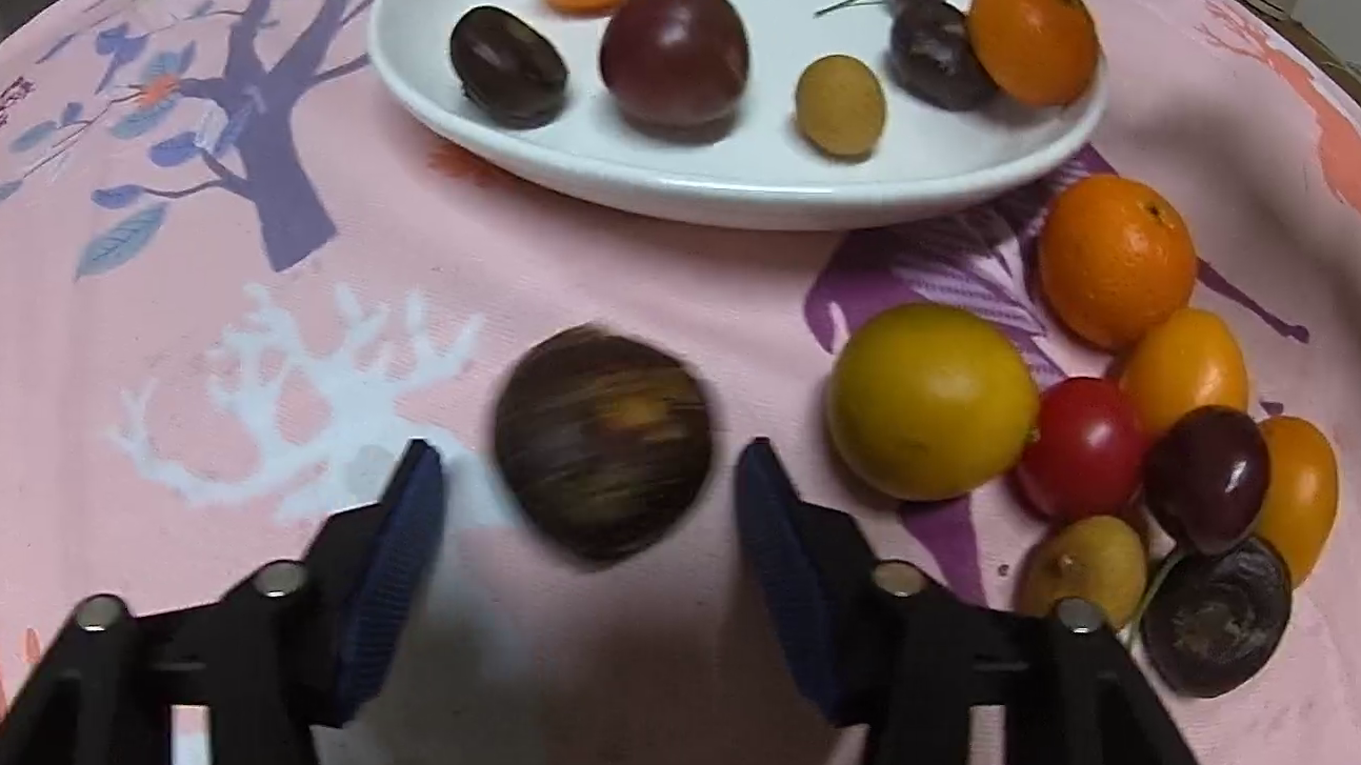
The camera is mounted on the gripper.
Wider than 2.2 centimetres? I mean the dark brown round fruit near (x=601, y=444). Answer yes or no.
Yes.
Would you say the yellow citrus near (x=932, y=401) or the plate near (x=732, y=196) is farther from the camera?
The plate.
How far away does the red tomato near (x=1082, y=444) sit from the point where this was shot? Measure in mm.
91 millimetres.
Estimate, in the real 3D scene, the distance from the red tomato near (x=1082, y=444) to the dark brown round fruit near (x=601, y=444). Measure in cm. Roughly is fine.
9 centimetres.
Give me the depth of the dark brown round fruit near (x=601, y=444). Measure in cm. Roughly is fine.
10 centimetres.
